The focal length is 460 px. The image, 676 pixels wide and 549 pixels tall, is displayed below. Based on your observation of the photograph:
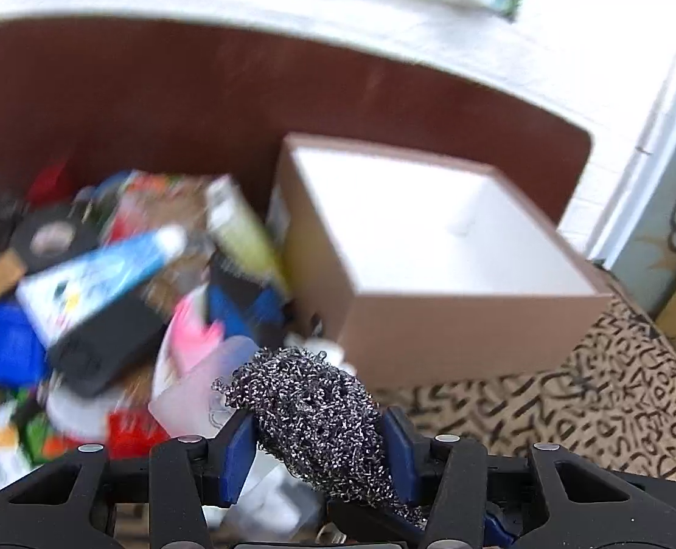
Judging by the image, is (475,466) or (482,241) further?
(482,241)

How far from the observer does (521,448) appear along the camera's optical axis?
14.81 inches

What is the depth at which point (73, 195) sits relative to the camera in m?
0.445

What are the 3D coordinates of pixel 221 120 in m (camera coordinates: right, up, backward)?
(-0.125, 0.171, -0.468)

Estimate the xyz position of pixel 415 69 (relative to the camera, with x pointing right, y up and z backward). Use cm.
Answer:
(9.3, 24.6, -49.9)

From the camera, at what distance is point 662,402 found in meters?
0.500

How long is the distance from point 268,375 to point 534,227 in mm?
478

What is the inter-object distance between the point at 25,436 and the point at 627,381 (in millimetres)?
663

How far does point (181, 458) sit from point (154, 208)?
1.100ft

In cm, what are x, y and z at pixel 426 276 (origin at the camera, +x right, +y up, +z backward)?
(11.1, -0.2, -56.0)

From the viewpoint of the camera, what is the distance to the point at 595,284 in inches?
17.21

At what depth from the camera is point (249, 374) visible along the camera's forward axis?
147mm

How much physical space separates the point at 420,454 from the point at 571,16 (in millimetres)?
707

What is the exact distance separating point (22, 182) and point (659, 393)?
0.866 metres

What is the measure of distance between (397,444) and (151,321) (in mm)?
231

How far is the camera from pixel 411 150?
1.836ft

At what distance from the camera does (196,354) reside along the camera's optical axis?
0.262 meters

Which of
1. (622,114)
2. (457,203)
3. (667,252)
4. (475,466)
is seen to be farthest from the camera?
(667,252)

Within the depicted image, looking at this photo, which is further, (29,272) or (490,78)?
(490,78)

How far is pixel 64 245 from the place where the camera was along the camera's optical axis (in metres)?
0.313

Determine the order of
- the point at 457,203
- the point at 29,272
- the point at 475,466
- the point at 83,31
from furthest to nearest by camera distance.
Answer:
the point at 457,203 → the point at 83,31 → the point at 29,272 → the point at 475,466

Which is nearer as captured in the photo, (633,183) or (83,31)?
(83,31)

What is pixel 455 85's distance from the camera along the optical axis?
52.6 cm
